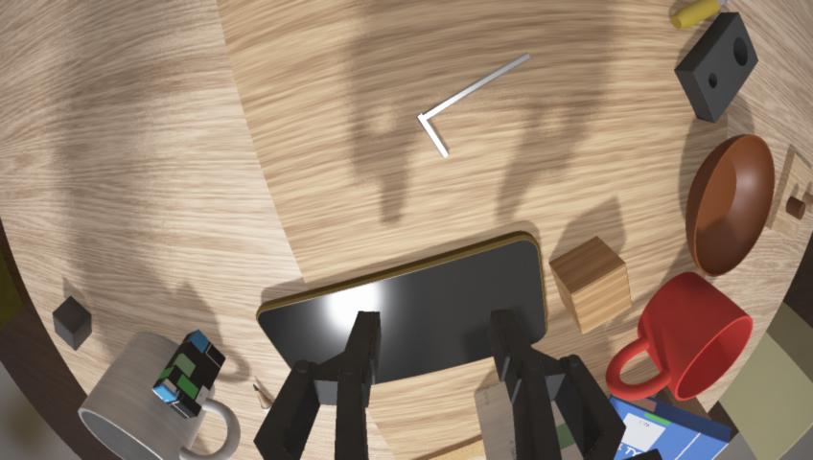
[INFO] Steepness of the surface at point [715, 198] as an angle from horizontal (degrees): 0
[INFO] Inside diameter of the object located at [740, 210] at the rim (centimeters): 9
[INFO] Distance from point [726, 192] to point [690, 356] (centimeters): 11
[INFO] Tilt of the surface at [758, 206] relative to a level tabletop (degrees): 63
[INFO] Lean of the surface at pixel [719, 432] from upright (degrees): 0
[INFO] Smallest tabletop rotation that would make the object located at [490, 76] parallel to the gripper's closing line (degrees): 33
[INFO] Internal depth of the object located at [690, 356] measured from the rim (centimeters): 5
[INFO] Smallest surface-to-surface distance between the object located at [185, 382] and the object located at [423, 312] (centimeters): 5
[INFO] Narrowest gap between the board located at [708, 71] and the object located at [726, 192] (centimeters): 1
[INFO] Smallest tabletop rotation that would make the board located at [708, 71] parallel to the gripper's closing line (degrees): 47
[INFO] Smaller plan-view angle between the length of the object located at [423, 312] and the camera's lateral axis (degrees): 18
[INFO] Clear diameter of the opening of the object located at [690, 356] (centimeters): 7
